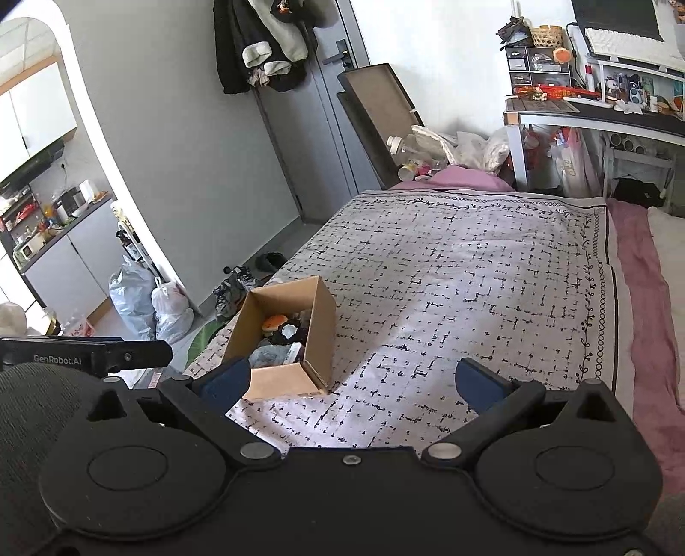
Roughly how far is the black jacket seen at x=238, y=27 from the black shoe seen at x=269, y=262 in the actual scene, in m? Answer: 1.26 meters
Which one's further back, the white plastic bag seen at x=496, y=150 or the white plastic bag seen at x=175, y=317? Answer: the white plastic bag seen at x=175, y=317
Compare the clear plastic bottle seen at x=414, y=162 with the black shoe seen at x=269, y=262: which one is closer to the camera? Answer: the clear plastic bottle
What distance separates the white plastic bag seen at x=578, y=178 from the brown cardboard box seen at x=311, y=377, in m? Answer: 1.06 meters
